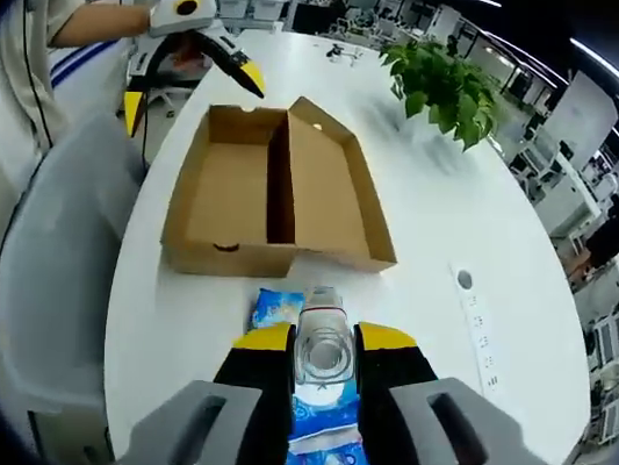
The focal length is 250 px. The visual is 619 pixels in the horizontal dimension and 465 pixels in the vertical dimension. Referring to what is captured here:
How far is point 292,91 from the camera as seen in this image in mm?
652

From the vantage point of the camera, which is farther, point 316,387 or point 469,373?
point 469,373

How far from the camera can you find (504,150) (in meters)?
2.90

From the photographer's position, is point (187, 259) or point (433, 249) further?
point (433, 249)

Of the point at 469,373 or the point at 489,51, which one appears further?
the point at 489,51

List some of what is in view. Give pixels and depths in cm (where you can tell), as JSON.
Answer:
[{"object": "empty tray", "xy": [225, 193], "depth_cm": 39.2}, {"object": "potted plant", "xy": [446, 88], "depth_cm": 44.6}, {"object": "pack", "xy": [278, 309], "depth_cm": 27.3}, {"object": "power socket", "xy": [465, 280], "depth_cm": 39.2}, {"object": "grey chair", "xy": [62, 257]}]

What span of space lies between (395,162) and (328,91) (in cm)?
36.3

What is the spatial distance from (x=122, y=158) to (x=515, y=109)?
6.13 metres

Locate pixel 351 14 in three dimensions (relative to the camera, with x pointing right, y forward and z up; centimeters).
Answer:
(90.3, 404.4, 517.9)

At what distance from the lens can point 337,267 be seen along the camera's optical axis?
0.36 metres

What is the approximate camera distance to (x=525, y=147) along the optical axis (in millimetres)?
2012

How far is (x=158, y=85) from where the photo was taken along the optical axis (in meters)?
1.72

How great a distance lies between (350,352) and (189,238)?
30.8 cm

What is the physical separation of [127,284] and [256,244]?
0.22 meters

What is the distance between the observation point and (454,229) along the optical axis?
46.1 centimetres

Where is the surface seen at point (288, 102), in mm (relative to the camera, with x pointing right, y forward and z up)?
(-62, 606, 355)

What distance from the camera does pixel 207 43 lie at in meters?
0.21

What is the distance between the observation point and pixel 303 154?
1.230 ft
